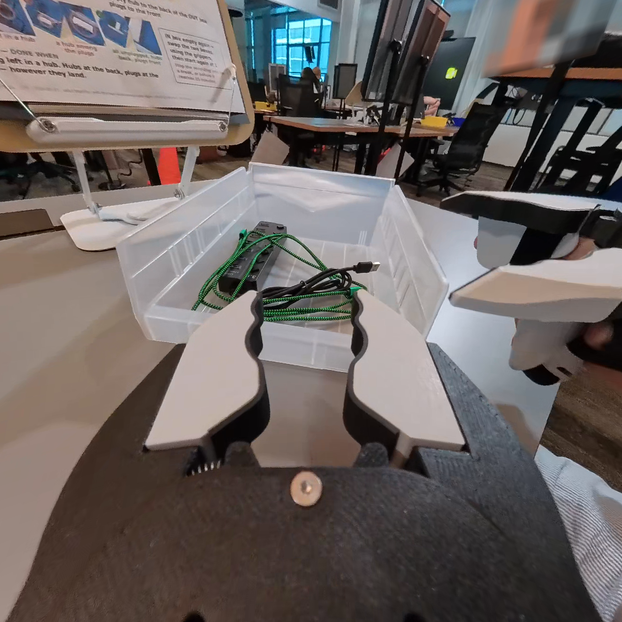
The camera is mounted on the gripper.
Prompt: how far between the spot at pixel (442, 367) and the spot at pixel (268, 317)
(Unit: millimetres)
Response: About 187 millimetres apart.

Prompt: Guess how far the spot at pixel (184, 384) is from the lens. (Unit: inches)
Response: That's 3.0 inches.

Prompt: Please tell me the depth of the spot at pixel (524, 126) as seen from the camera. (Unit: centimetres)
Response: The spot at pixel (524, 126) sits about 453.9 centimetres away.

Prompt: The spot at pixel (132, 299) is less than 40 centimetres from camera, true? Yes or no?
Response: yes

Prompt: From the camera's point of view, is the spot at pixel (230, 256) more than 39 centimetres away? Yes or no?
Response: no

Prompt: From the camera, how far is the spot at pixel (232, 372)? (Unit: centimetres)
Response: It's roughly 8.1 centimetres from the lens.

